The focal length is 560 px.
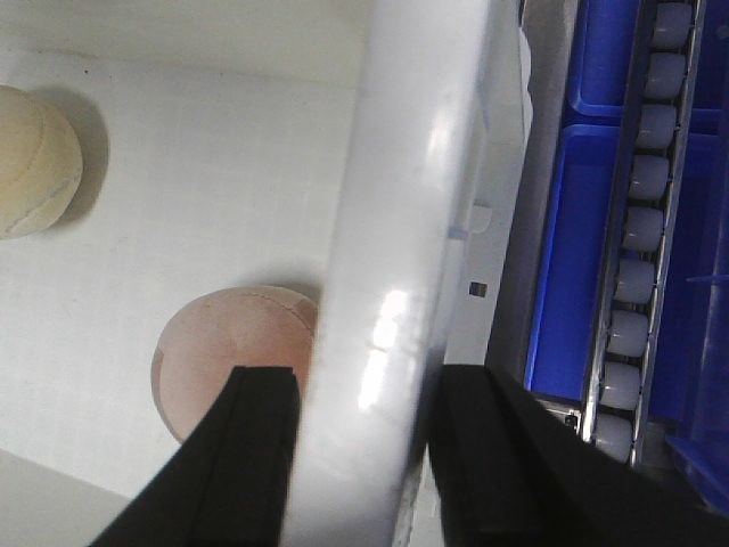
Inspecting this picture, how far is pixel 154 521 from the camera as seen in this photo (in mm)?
70

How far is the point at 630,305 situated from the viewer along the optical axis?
0.394 metres

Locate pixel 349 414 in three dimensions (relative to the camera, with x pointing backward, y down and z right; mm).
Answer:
(-77, 21, -2)

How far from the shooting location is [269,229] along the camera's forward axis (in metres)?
0.324

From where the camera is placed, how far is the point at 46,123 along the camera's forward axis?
30.6 centimetres

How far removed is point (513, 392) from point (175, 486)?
57 mm

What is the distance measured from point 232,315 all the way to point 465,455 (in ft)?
0.619

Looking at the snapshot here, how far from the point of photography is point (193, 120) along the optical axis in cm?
34.3

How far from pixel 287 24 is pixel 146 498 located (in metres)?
0.183

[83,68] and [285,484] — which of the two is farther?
[83,68]

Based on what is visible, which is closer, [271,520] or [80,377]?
[271,520]

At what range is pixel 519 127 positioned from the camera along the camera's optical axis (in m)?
0.225

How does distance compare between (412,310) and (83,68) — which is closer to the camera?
(412,310)

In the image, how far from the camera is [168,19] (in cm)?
24.8

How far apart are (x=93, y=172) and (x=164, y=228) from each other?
0.060 metres

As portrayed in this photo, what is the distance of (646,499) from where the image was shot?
7.0cm

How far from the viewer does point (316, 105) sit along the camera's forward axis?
0.313 m

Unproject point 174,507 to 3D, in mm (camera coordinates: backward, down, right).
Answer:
(-73, 32, -24)

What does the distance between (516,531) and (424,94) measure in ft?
0.191

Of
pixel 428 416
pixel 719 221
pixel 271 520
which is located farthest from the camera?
pixel 719 221

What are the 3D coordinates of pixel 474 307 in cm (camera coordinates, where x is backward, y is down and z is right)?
(-23.0, 2.0, 4.5)

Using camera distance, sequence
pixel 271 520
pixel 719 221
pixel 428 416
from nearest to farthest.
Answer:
pixel 271 520, pixel 428 416, pixel 719 221

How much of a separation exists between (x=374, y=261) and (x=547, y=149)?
0.333 meters
